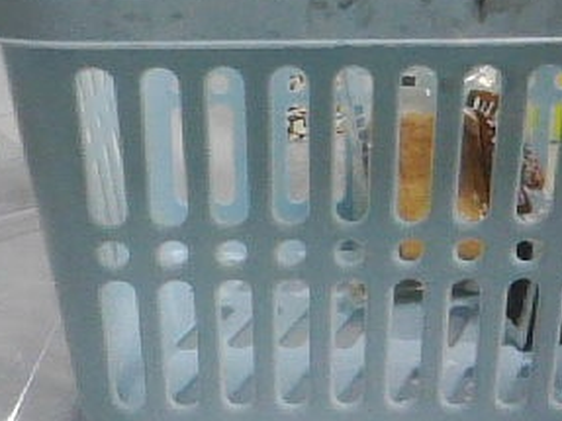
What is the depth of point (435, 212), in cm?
30.3
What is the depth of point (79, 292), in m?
0.321
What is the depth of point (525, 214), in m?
0.305
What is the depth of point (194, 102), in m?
0.286
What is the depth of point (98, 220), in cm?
30.5
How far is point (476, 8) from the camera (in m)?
0.254
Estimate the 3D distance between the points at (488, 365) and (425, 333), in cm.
2.5
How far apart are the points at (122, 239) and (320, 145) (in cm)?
7.1
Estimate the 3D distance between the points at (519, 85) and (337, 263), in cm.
8.1
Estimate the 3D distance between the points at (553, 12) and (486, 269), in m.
0.092
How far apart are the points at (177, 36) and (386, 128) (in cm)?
7.1
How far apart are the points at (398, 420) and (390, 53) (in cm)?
13.5
